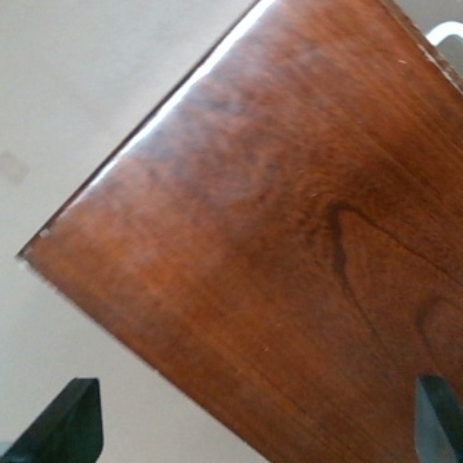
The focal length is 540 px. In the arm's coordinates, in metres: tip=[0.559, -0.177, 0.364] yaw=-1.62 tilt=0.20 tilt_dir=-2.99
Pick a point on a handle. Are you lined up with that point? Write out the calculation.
Handle: at (449, 29)
Spot straight below the gripper: (264, 223)
Gap right in the image: about 0.128 m
Gap up in the image: about 0.110 m
Image right, in the arm's axes = (cos(yaw), sin(yaw)) = (cos(-1.62), sin(-1.62)) = (-0.049, -0.999)
Image up, in the arm's axes = (-sin(yaw), cos(yaw)) = (0.999, -0.049)
Move = gap right * image right + gap up * image up = 0.128 * (-0.049, -0.999) + 0.110 * (0.999, -0.049) = (0.104, -0.133) m
New position = tip + move = (0.559, -0.177) + (0.104, -0.133) = (0.663, -0.310) m
Length of the move = sqrt(0.104^2 + (-0.133)^2) = 0.169 m
Lined up (within 0.02 m)? 0.169 >= 0.02, so no
